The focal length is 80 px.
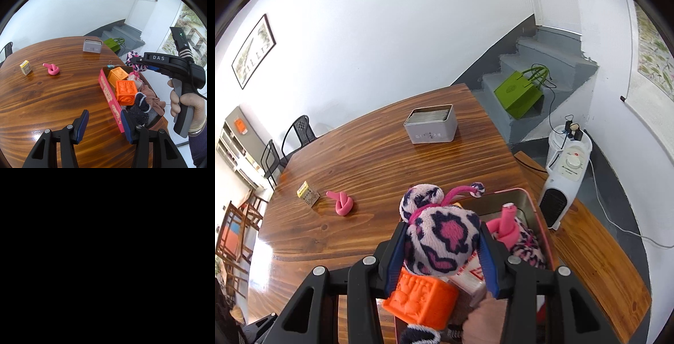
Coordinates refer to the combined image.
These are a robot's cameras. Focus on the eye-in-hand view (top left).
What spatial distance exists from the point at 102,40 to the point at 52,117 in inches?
75.19

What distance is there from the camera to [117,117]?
217 mm

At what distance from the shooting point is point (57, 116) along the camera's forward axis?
0.192 m

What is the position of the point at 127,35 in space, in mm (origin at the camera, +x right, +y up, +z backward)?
(416, 1015, -1167)

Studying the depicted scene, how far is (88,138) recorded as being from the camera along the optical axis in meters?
0.182

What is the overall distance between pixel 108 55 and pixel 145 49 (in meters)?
1.078

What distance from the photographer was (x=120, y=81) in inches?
8.53

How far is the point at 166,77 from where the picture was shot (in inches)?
33.78

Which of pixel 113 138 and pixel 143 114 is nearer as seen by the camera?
pixel 143 114

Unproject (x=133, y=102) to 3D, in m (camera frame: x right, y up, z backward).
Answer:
(0.079, -0.032, -0.210)

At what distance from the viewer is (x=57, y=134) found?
63 millimetres

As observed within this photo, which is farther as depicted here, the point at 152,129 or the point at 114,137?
the point at 152,129

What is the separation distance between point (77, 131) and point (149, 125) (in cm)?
23.1

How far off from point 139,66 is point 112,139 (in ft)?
0.684

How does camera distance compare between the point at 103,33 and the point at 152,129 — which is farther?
the point at 103,33

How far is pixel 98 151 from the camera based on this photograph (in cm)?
16.7

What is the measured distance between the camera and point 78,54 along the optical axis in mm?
388
